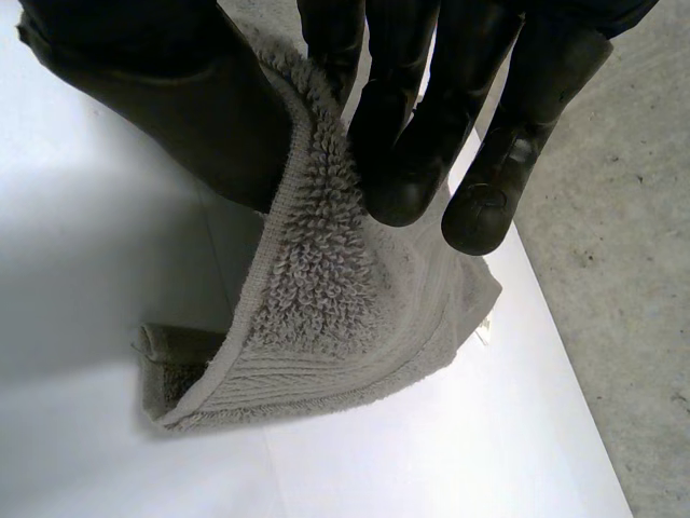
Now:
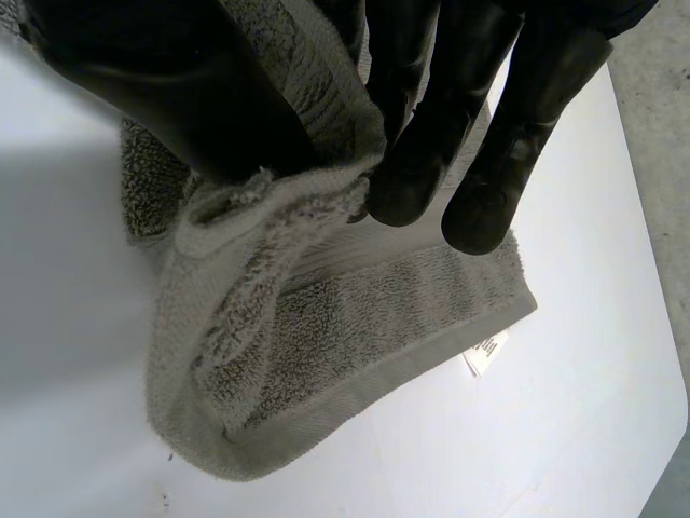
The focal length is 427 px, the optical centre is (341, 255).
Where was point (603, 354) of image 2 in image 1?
out of view
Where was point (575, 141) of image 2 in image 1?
[514, 334]
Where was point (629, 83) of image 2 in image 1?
[542, 259]
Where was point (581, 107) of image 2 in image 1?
[512, 294]
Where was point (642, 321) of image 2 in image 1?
[602, 502]
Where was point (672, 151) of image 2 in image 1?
[590, 321]
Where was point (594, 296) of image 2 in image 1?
[562, 502]
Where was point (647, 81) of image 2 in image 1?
[557, 258]
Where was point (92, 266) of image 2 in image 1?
out of view
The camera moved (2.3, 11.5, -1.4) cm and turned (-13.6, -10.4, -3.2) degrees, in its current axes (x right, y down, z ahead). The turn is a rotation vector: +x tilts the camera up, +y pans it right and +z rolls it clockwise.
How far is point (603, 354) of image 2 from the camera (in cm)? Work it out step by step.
Same point in image 1: out of view, so can't triangulate
Depth ~ 41.7 cm
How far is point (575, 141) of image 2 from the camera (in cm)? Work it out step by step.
Same point in image 1: (514, 334)
Lens distortion: small
With the camera's turn undone = (514, 334) rotated by (13.6, 10.4, 3.2) degrees = (606, 247)
Shift in y = 247 - 141 = 106 px
Pixels from centre = 247 - 255 = -8 px
Depth = (focal length * move down - pixels from centre * move ahead) / shift = (427 * 11.5 - (-8) * (-1.4)) / 106 = (4910.5 - 11.2) / 106 = 4899.3 / 106 = 46.2 cm
